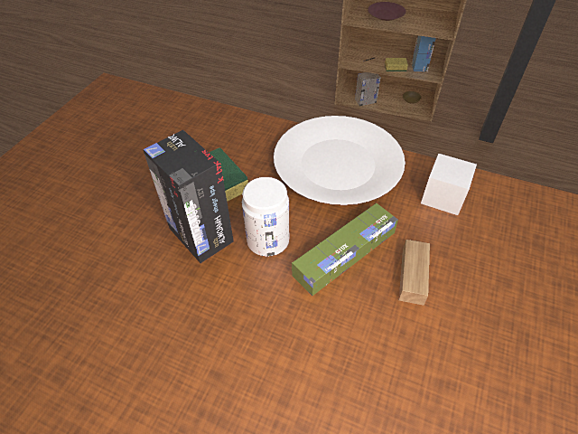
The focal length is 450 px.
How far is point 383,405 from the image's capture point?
561mm

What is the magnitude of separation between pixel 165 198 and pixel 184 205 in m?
0.073

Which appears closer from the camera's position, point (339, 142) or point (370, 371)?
point (370, 371)

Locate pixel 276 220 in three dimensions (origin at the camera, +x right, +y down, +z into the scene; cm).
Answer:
(-1.8, 0.4, 64.1)

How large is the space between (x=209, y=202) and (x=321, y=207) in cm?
22.2

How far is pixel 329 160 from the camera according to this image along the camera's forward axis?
84.3cm

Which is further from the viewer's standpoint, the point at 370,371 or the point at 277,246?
the point at 277,246

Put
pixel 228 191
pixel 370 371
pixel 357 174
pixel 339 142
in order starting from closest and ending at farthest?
pixel 370 371 < pixel 228 191 < pixel 357 174 < pixel 339 142

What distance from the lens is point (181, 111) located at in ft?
3.119

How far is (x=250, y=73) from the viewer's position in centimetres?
267.2

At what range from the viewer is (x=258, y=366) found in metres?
0.594

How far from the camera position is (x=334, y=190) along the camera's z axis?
793 mm

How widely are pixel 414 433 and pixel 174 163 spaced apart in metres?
0.450

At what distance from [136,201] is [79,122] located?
27.8 centimetres

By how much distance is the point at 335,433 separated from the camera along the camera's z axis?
0.540 metres

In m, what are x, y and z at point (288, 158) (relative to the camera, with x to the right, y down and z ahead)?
(-0.001, -0.108, 0.835)

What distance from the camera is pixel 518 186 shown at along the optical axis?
80.1 centimetres
